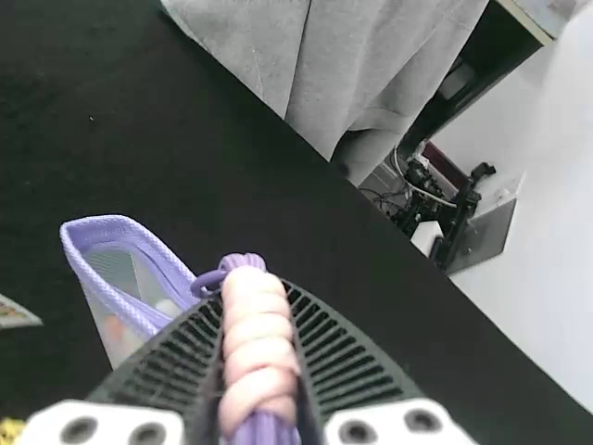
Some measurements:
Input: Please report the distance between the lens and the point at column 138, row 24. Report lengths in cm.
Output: 51.9 centimeters
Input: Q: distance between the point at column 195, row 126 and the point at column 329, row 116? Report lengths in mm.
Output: 198 millimeters
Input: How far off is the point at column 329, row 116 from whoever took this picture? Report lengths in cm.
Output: 58.8 centimeters
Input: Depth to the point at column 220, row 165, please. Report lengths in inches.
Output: 18.6 inches
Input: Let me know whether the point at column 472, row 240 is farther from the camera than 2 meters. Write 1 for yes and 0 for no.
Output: 0
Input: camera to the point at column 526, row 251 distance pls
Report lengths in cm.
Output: 106.1 centimeters
